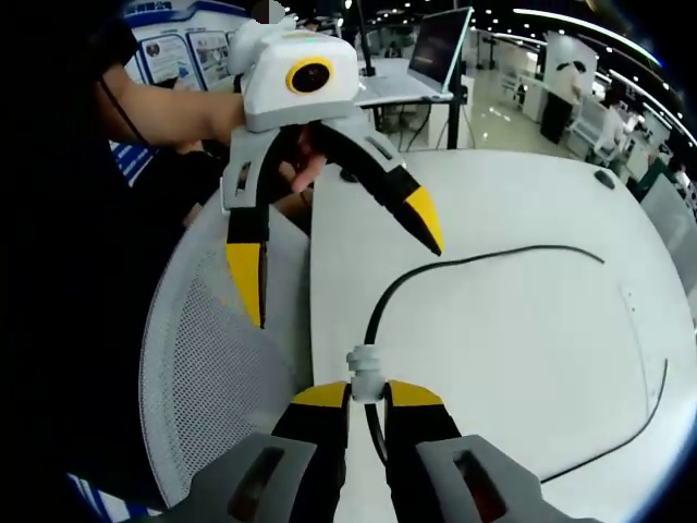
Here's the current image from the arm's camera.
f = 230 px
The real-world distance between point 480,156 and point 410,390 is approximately 0.58 meters.
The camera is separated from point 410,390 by 0.09 meters.
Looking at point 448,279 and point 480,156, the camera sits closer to point 448,279.
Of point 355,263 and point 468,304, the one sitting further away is point 355,263.
